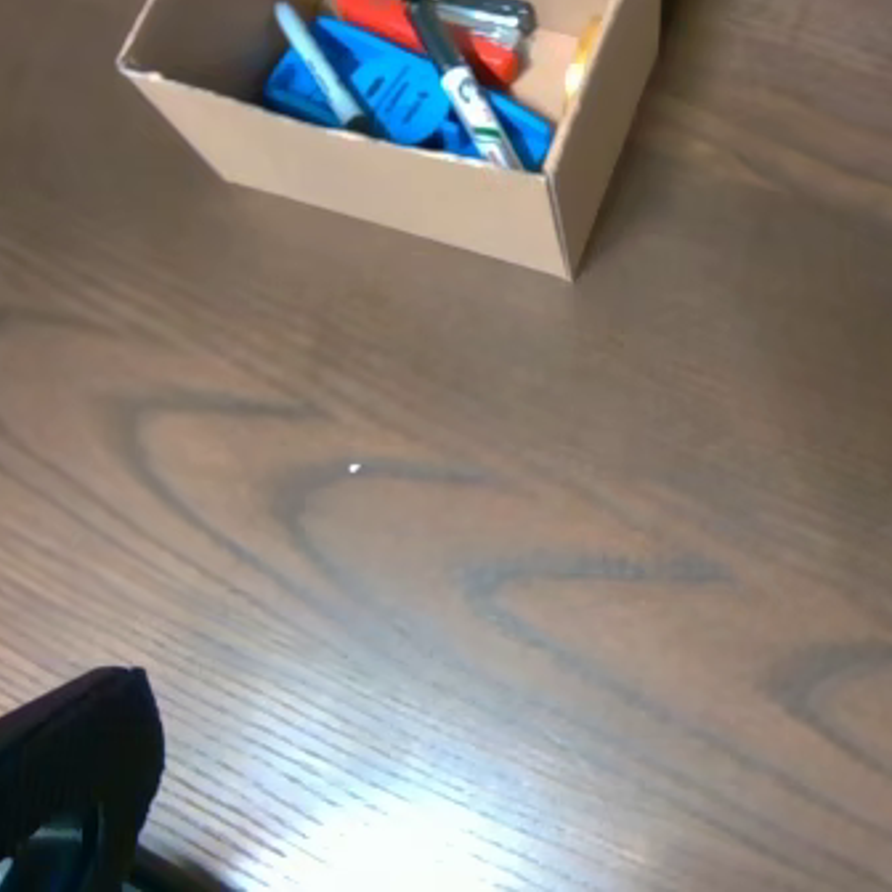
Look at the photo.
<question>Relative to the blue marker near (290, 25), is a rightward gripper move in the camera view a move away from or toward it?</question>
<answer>Away from</answer>
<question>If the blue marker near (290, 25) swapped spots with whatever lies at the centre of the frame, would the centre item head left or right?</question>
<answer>Left</answer>
